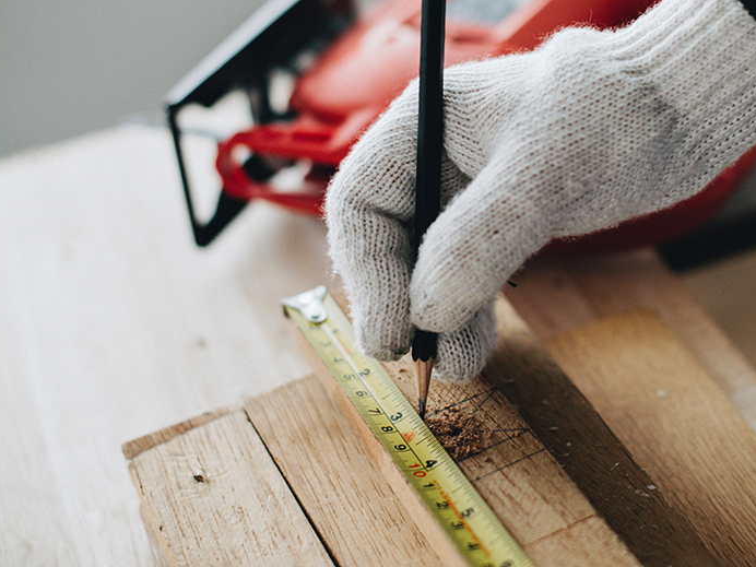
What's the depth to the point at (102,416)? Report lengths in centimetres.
Around 42.0cm

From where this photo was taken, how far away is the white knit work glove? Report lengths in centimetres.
Around 34.9cm

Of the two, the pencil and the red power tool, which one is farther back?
The red power tool

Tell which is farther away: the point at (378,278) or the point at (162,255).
The point at (162,255)

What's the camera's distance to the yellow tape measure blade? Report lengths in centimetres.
Around 35.3cm

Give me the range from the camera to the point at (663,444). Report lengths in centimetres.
Around 38.4cm

